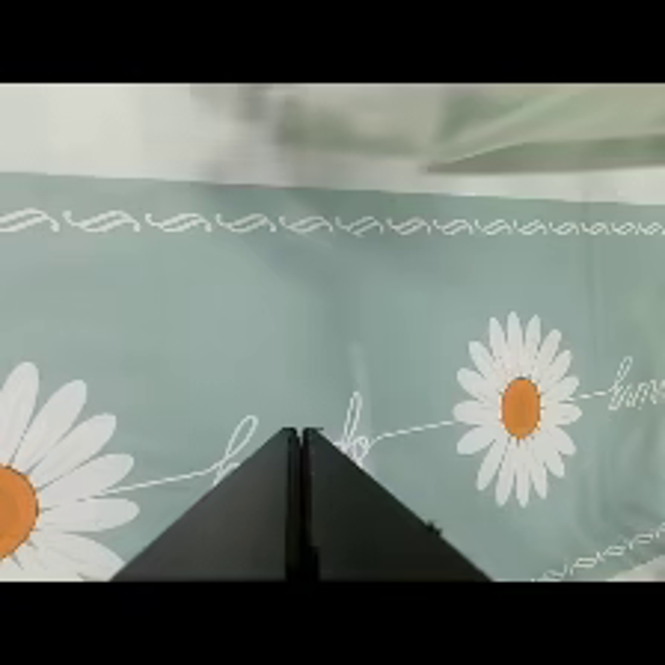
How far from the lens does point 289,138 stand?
357mm

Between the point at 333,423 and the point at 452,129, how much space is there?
19.1 cm

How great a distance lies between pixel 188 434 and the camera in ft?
1.056

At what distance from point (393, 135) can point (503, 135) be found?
0.092 metres

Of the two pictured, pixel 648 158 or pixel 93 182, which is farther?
pixel 648 158

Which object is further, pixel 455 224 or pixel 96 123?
pixel 455 224

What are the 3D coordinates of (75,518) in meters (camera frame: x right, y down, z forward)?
(-0.096, 0.071, 0.292)

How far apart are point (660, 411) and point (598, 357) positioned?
89mm

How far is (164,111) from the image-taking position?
320mm

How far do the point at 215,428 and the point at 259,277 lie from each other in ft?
0.249

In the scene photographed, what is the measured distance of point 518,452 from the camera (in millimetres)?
450

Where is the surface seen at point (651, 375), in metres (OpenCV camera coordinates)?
(0.258, 0.024, 0.538)

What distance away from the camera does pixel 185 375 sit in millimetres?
322

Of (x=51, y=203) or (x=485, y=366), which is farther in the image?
(x=485, y=366)

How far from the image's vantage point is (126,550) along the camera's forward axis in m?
0.304

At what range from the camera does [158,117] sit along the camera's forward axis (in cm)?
31.8

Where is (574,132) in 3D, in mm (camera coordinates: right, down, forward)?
(181, -145, 488)

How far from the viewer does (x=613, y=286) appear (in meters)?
0.512

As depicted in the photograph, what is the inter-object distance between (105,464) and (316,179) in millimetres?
175

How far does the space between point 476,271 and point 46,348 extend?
25.7 centimetres

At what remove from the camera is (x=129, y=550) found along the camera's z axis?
1.000 feet
